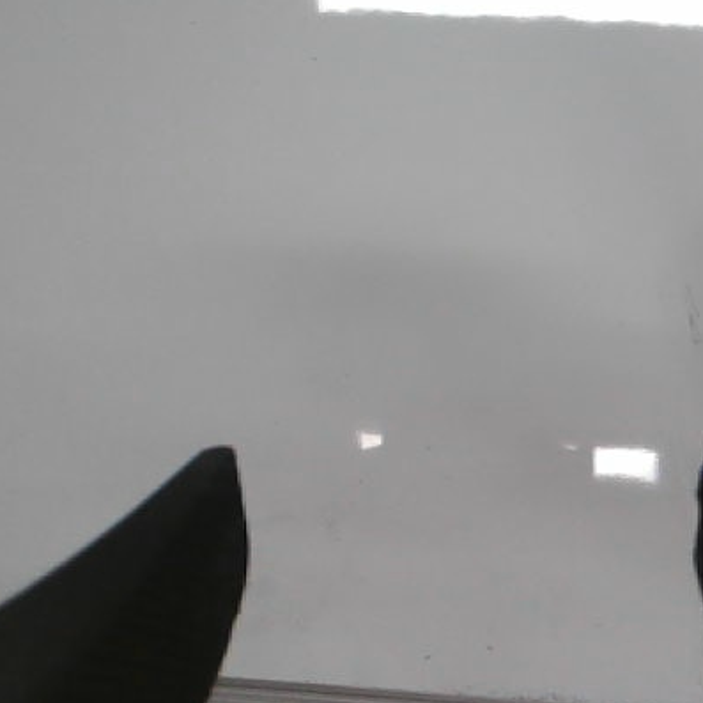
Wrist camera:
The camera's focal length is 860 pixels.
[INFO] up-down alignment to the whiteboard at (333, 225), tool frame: down 2.8 centimeters
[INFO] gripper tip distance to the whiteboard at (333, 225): 22.2 centimeters
